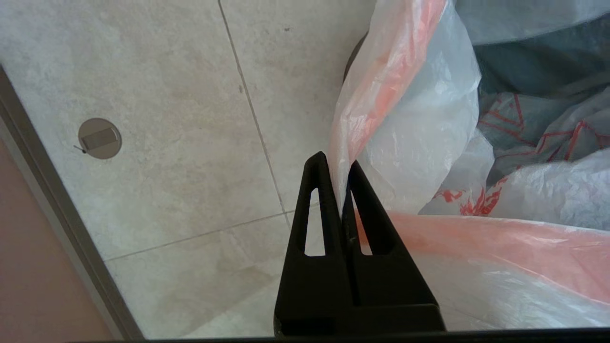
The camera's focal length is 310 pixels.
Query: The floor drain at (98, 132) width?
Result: 6.1 centimetres
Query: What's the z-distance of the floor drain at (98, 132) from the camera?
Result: 45.3 centimetres
